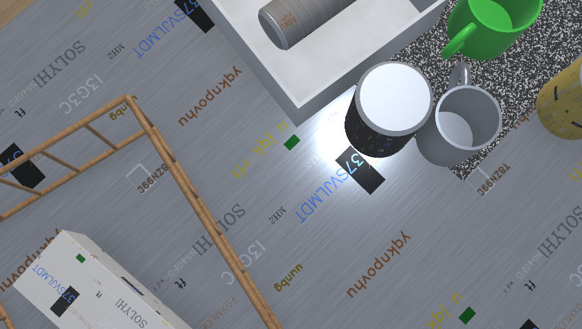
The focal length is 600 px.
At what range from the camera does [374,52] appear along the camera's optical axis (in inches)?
23.97

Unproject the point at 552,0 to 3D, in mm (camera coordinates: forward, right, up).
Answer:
(703, 305, 191)

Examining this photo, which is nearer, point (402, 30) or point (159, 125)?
point (402, 30)

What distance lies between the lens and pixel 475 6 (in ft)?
2.28

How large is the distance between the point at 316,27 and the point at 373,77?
0.12 m

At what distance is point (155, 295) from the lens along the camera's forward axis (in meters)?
0.64

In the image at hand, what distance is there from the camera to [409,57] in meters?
0.69

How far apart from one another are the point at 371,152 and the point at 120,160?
274mm

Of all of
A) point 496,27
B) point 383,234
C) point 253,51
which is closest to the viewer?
point 253,51

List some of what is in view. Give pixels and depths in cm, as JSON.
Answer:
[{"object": "can", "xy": [388, 108], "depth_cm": 56.2}, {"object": "mug", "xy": [485, 35], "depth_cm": 62.7}]

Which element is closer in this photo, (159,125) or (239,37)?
(239,37)

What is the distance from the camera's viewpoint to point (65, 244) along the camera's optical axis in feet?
1.89

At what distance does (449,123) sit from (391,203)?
111 millimetres

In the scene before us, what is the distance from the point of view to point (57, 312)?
563mm

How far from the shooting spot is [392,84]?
0.57 metres

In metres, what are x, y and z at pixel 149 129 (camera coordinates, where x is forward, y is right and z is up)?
(0.548, -0.129, 0.032)

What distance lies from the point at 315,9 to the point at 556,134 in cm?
29.8

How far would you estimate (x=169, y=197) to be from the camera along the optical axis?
0.66 meters
